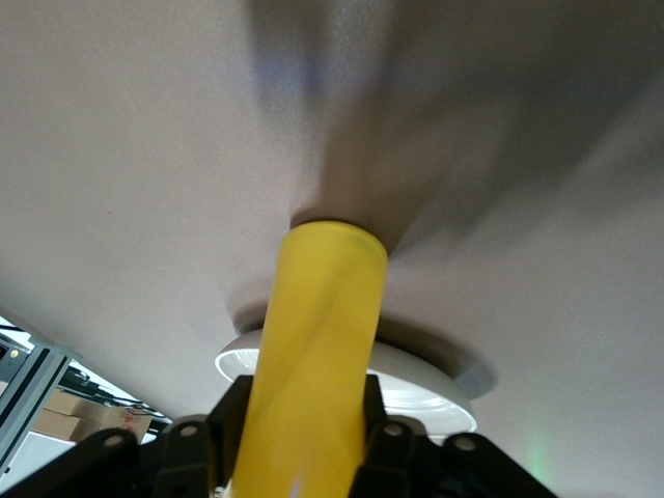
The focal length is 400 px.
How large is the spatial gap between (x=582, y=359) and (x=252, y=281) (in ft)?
0.62

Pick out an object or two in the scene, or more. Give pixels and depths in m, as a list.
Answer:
- yellow bottle [323, 343]: 0.129 m

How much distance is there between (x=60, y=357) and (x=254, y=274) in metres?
0.53

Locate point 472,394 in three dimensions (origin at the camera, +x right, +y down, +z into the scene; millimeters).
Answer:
(108, 113, 313)

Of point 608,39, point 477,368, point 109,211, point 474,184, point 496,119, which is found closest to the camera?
point 608,39

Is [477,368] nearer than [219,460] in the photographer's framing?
No

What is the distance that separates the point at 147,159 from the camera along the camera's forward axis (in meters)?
0.16

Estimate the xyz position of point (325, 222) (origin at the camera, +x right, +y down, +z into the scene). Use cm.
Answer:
(-0.4, -1.1, 15.3)

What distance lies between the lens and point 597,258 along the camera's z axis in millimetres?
145

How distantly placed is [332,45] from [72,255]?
24.8cm

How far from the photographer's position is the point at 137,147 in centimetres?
15.5

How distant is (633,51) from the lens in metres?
0.09

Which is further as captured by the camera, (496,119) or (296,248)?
(296,248)

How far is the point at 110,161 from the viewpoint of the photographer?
166mm

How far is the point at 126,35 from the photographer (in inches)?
4.46

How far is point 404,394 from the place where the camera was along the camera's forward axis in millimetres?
308

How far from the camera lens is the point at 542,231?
0.14 meters

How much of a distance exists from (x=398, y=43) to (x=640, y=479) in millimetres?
530
